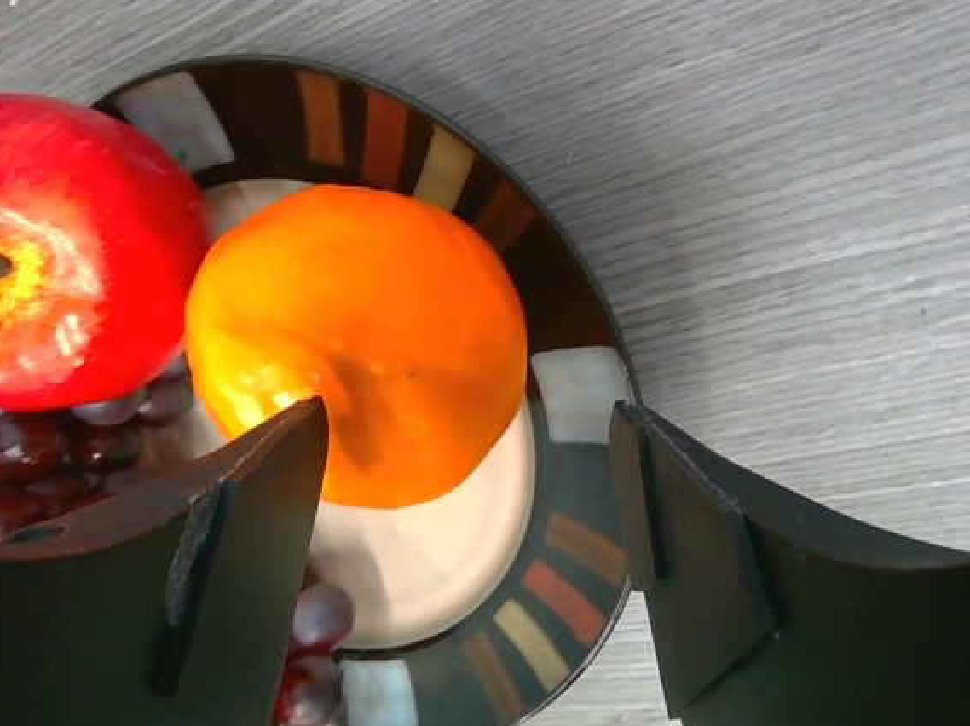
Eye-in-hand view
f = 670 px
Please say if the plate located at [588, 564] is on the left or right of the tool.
right

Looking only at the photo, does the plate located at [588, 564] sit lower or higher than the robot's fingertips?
lower

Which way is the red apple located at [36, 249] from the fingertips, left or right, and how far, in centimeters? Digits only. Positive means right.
-9.2

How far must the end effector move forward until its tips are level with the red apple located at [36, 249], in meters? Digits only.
0.023

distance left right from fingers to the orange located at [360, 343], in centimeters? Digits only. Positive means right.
-2.1

